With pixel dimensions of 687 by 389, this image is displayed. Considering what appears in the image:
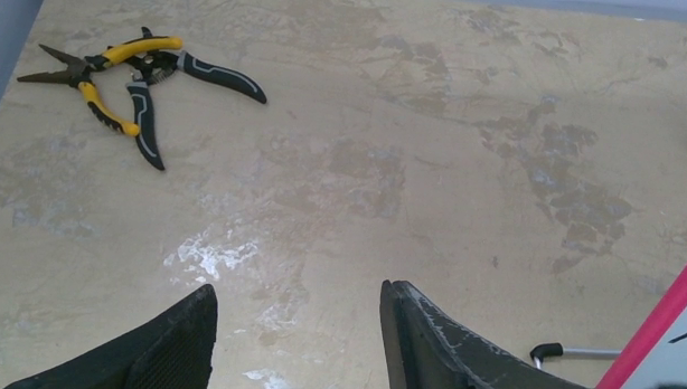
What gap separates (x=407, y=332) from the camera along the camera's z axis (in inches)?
4.36

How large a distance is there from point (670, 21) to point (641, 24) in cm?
4.1

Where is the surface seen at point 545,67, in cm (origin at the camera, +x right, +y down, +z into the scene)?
(22.6, -14.2, 54.7)

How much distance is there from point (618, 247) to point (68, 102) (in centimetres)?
53.9

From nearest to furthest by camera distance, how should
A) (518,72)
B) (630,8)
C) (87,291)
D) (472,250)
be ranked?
(87,291)
(472,250)
(518,72)
(630,8)

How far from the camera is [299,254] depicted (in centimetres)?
41.2

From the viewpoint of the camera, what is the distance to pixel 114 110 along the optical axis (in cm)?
45.5

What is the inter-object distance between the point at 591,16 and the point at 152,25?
0.515 m

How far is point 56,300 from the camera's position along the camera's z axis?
14.59 inches

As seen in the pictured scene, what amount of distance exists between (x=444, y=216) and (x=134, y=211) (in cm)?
27.7

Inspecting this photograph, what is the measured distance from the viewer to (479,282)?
41.8 centimetres

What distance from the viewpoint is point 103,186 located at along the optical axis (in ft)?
1.380

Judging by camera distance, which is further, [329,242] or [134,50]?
[134,50]

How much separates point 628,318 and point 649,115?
239 millimetres

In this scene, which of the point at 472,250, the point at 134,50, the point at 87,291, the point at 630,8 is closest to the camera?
the point at 87,291

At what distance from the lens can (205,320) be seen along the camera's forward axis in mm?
119

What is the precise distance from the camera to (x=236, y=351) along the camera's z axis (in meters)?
0.369

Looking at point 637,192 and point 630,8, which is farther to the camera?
point 630,8

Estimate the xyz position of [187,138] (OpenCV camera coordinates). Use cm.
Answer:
(-14.9, -5.3, 45.5)

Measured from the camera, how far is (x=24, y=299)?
36.8cm

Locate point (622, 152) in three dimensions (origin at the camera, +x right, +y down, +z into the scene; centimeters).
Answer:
(28.9, -4.3, 50.2)

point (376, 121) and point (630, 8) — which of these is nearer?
point (376, 121)

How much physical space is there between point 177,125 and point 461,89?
0.295 meters
